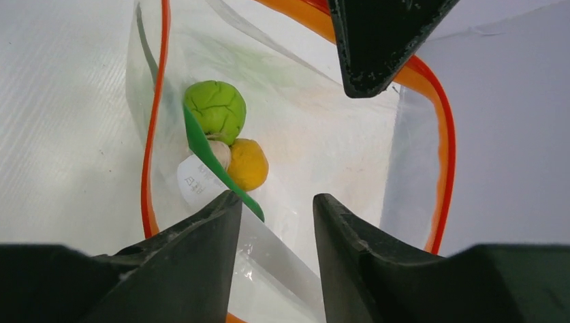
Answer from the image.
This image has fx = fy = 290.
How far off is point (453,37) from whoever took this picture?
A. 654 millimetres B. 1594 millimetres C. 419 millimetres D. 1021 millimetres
A

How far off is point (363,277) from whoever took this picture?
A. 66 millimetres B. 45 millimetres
A

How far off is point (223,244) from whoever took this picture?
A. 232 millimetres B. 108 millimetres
B

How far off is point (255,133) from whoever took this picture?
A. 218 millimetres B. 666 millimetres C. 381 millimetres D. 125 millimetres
C

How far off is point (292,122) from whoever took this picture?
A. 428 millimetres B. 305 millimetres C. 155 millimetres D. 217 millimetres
A

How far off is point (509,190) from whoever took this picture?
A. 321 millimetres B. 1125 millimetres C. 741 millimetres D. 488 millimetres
D

